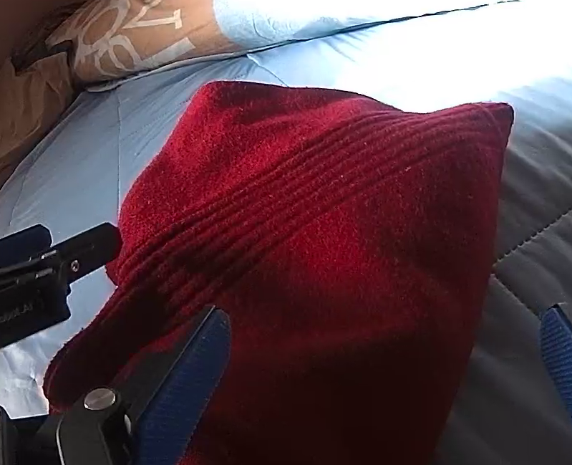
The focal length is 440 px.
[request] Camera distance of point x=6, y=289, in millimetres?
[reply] 147
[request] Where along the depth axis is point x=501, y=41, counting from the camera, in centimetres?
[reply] 39.0
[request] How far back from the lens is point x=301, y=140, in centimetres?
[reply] 23.2
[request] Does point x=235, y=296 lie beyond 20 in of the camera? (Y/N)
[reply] N
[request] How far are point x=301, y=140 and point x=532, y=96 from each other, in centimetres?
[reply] 21.5
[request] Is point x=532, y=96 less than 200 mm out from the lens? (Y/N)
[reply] N
